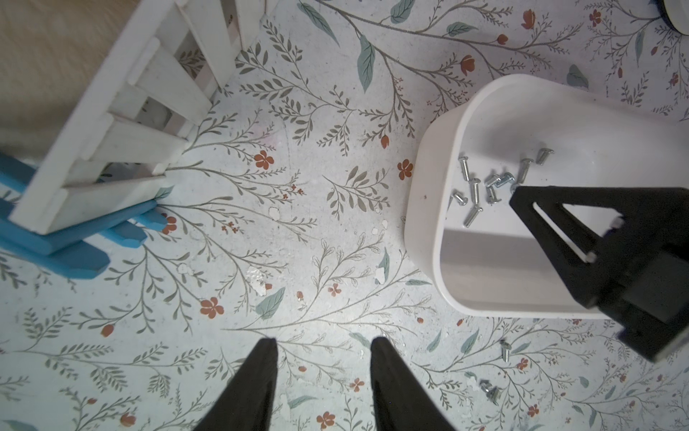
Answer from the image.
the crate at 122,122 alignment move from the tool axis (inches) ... left by 3.3, then up by 3.0
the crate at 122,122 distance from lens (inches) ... 3.9
